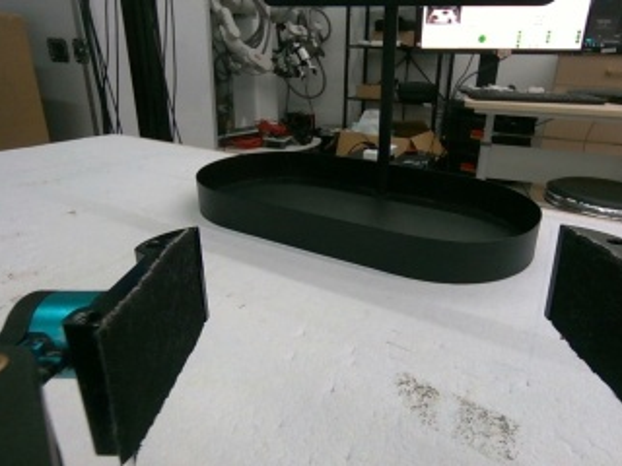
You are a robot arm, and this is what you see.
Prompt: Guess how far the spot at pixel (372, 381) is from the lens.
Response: 18 centimeters.

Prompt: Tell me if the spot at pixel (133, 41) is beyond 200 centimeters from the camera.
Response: No.

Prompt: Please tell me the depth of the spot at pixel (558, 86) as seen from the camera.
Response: 217 centimeters.

